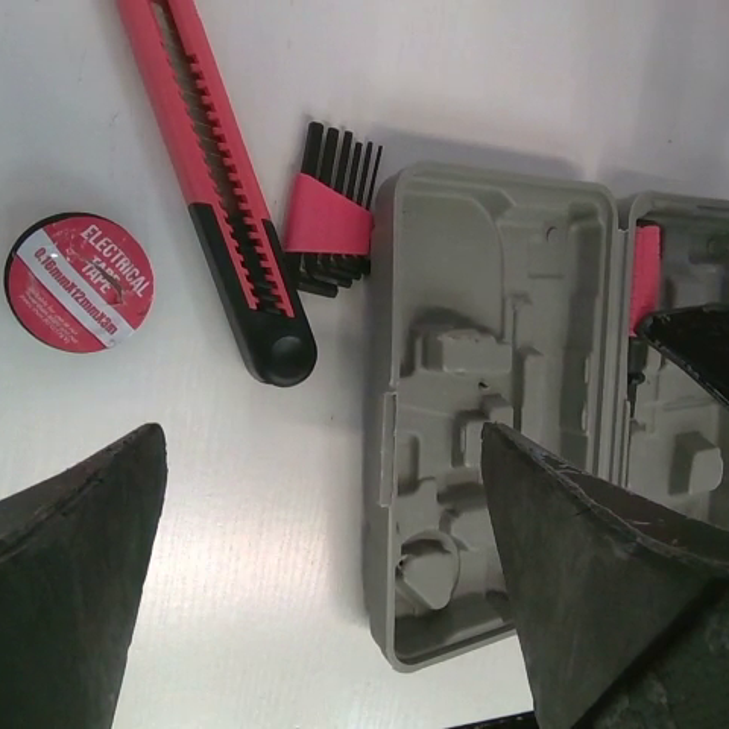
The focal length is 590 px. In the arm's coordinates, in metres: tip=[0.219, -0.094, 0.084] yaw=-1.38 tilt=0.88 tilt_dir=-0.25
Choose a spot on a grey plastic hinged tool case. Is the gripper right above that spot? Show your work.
Grey plastic hinged tool case: at (500, 269)
Going straight down, the gripper lands at: (229, 397)
Offset right in the picture ≈ 0.121 m
Offset up in the picture ≈ 0.048 m
Picture right, in the arm's axes = (cos(yaw), sin(yaw)) = (cos(-1.38), sin(-1.38)) = (0.190, -0.982)
Picture up, in the arm's axes = (-sin(yaw), cos(yaw)) = (0.982, 0.190)
Move = offset right × picture right + offset up × picture up = 0.121 × (0.190, -0.982) + 0.048 × (0.982, 0.190) = (0.070, -0.110) m
Target = tip + move = (0.219, -0.094) + (0.070, -0.110) = (0.289, -0.204) m
Distance to move = √(0.070² + (-0.110)²) = 0.130 m
Lined up (within 0.02 m)? 0.130 ≥ 0.02, so no
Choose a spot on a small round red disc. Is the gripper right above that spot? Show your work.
Small round red disc: at (78, 280)
Going straight down, the gripper lands at: (229, 397)
Offset right in the picture ≈ -0.050 m
Offset up in the picture ≈ 0.042 m
Picture right, in the arm's axes = (cos(yaw), sin(yaw)) = (cos(-1.38), sin(-1.38)) = (0.190, -0.982)
Picture up, in the arm's axes = (-sin(yaw), cos(yaw)) = (0.982, 0.190)
Move = offset right × picture right + offset up × picture up = -0.050 × (0.190, -0.982) + 0.042 × (0.982, 0.190) = (0.032, 0.057) m
Target = tip + move = (0.219, -0.094) + (0.032, 0.057) = (0.251, -0.037) m
Distance to move = √(0.032² + 0.057²) = 0.065 m
Lined up (within 0.02 m)? 0.065 ≥ 0.02, so no
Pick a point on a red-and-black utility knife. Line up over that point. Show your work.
Red-and-black utility knife: at (169, 44)
Going straight down, the gripper lands at: (229, 397)
Offset right in the picture ≈ -0.021 m
Offset up in the picture ≈ 0.115 m
Picture right, in the arm's axes = (cos(yaw), sin(yaw)) = (cos(-1.38), sin(-1.38)) = (0.190, -0.982)
Picture up, in the arm's axes = (-sin(yaw), cos(yaw)) = (0.982, 0.190)
Move = offset right × picture right + offset up × picture up = -0.021 × (0.190, -0.982) + 0.115 × (0.982, 0.190) = (0.109, 0.042) m
Target = tip + move = (0.219, -0.094) + (0.109, 0.042) = (0.328, -0.052) m
Distance to move = √(0.109² + 0.042²) = 0.117 m
Lined up before moving (within 0.02 m)? 0.117 ≥ 0.02, so no
